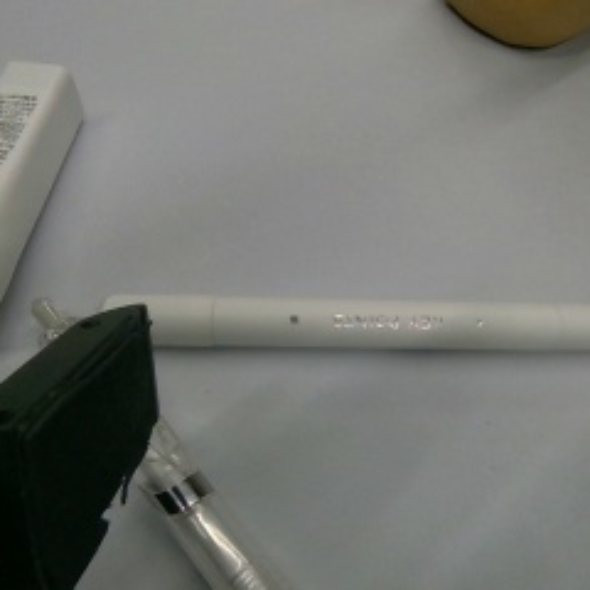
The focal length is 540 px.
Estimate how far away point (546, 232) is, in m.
0.172
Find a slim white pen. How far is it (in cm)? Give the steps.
Position in the image: (197, 320)
Opposite edges: (362, 301), (362, 348)
Apparent span = 348 - 301 = 47 px
True span ≈ 1.2 cm
Distance from the camera = focal length × true span / apparent span = 540 × 1.2 / 47 = 13.8 cm
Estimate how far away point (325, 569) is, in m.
0.114
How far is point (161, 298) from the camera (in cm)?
14.0
